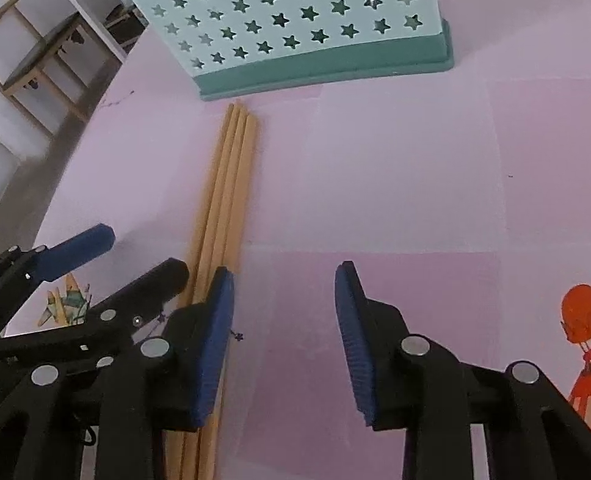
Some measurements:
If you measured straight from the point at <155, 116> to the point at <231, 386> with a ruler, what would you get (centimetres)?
22.8 centimetres
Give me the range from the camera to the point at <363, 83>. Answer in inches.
8.2 inches
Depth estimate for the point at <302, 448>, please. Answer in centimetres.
13.2 centimetres
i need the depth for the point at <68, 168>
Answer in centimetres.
31.0 centimetres
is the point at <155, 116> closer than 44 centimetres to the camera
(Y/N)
Y
